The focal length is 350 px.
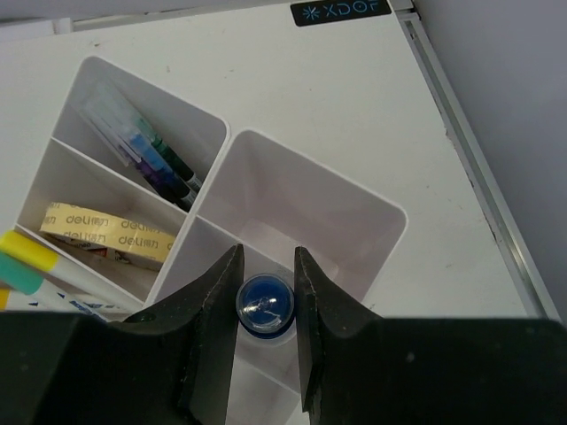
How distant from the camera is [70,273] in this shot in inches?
8.30

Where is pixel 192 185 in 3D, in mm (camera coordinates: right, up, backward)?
(-65, 23, -249)

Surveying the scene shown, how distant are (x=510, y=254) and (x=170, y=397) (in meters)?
0.333

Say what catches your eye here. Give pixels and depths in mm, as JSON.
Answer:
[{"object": "white four-compartment tray", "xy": [310, 168], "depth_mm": 174}]

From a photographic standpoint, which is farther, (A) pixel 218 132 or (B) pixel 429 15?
(B) pixel 429 15

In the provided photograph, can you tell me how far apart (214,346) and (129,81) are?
15.7 cm

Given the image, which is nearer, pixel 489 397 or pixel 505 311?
pixel 489 397

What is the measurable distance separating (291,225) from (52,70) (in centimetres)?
29.2

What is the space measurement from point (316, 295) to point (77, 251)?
185 mm

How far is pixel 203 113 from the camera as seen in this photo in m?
0.176

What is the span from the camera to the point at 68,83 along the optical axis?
33.7cm

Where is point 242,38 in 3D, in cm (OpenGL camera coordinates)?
(-4.4, 18.9, -36.3)

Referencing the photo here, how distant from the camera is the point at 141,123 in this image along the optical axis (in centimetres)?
20.9

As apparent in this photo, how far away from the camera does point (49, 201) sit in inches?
8.25

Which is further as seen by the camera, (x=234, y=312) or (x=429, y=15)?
(x=429, y=15)

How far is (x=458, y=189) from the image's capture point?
0.316 meters

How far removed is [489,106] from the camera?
13.76 inches

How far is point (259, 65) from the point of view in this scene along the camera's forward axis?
352mm
